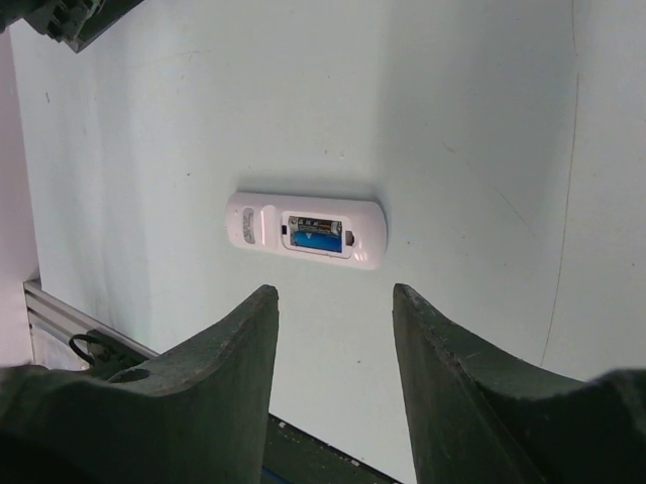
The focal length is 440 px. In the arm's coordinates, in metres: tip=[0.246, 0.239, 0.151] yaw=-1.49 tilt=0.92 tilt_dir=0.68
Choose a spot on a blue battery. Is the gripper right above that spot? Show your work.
Blue battery: pixel (305, 239)
Where the gripper would land: (473, 242)
Gap right in the picture ≈ -0.110 m
Gap up in the picture ≈ -0.006 m
Picture right, in the arm's axes = (cos(yaw), sin(yaw)) = (cos(-1.49), sin(-1.49)) = (0.081, -0.997)
Picture up, in the arm's axes = (-sin(yaw), cos(yaw)) = (0.997, 0.081)
Move = gap right × picture right + gap up × picture up = -0.110 × (0.081, -0.997) + (-0.006) × (0.997, 0.081) = (-0.015, 0.109) m
New position = tip + move = (0.246, 0.239) + (-0.015, 0.109) = (0.231, 0.348) m
Distance to move = √((-0.015)² + 0.109²) = 0.110 m
Lined up (within 0.02 m)? 0.110 ≥ 0.02, so no
